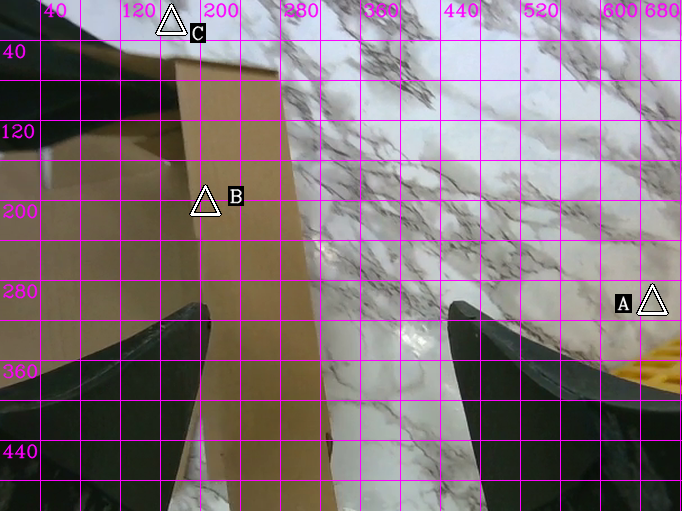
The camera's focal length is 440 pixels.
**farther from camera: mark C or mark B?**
mark C

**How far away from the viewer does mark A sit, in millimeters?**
310 mm

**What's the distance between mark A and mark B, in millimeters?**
310 mm

